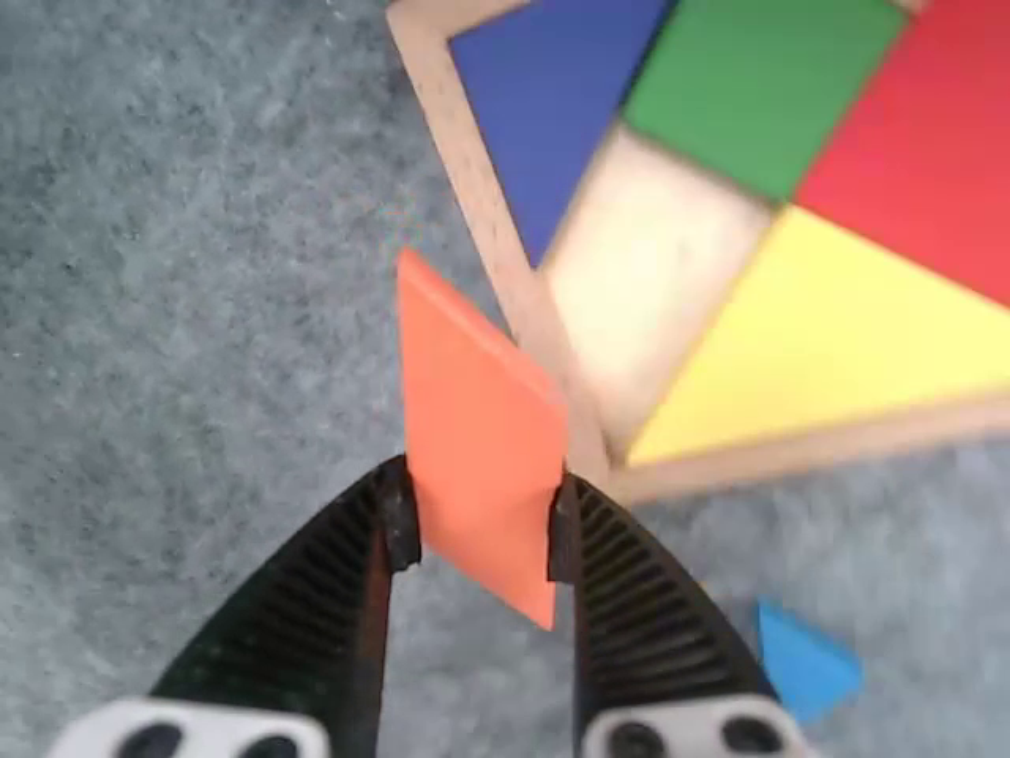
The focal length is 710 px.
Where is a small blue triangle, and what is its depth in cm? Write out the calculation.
Position in the image: (805, 665)
Edge pixels: (763, 597), (837, 703)
Apparent size = √((837 − 763)² + (703 − 597)²) = 129 px
Physical size ≈ 3.6 cm
Depth = focal length × physical size / apparent size = 710 × 3.6 / 129 = 19.8 cm
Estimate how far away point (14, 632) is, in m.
0.260
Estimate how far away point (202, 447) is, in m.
0.206
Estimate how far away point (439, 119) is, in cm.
15.0
